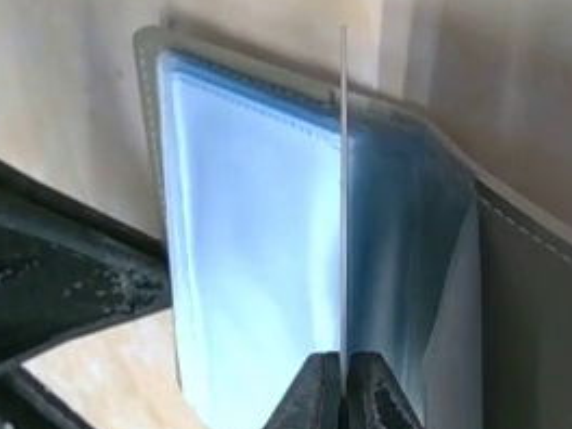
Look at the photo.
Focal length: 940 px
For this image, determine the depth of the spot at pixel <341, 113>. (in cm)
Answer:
17.2 cm
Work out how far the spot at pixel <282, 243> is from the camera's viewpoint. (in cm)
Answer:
19.4 cm
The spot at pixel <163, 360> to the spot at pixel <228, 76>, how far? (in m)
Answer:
0.107 m
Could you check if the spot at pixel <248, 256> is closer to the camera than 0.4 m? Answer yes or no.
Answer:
yes
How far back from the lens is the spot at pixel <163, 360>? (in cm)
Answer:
27.1 cm
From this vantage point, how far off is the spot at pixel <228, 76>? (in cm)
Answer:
19.3 cm
